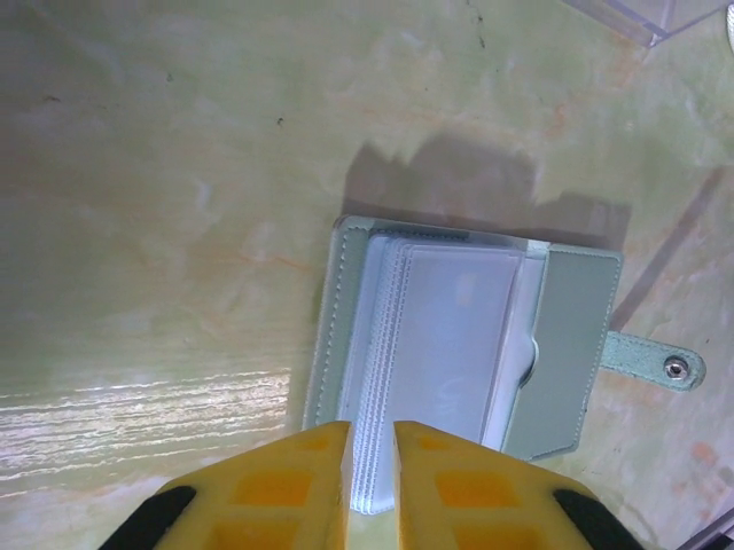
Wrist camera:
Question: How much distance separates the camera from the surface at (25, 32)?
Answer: I'd estimate 9.0 centimetres.

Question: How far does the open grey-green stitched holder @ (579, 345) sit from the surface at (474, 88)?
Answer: About 12.9 centimetres, straight-line.

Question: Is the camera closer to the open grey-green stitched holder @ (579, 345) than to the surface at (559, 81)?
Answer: nope

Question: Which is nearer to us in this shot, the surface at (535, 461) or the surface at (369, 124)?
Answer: The surface at (369, 124), by the look of it.

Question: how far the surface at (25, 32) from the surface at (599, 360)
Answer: Around 24.5 centimetres.

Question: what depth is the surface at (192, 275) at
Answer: Roughly 11.8 centimetres.

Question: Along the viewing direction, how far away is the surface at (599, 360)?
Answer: The depth is 22.3 centimetres.

